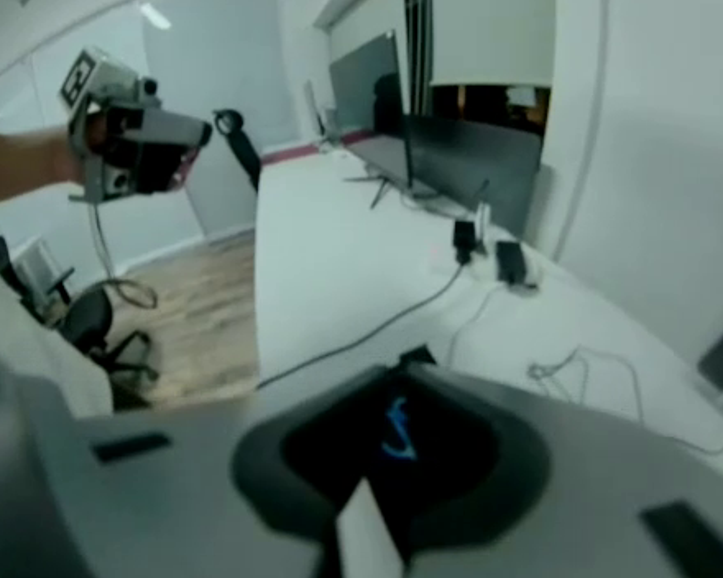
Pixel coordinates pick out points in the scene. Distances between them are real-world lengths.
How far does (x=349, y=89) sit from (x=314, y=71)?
65.92 inches

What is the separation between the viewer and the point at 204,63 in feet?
4.554

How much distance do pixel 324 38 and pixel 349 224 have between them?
2128 millimetres

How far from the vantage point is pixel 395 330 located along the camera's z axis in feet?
1.292

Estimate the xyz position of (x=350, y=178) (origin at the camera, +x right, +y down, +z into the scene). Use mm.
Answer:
(-52, -462, 971)

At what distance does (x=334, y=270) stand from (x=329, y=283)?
0.041m

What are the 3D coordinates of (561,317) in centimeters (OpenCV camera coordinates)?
(33.6, 6.1, 34.9)

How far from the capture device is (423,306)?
421 millimetres

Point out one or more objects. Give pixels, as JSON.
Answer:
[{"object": "scissors", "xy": [400, 432]}]

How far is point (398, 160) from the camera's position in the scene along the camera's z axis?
1.784 ft

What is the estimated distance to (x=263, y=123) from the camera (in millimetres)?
1883

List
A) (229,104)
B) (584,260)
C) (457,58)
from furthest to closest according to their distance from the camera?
(229,104)
(457,58)
(584,260)

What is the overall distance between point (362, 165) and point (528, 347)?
1.072 metres

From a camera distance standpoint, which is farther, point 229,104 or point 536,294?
point 229,104

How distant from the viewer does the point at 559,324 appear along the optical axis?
1.117 feet

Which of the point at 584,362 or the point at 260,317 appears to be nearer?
the point at 584,362

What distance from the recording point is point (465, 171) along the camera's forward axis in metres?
0.571

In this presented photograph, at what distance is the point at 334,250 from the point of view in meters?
0.581
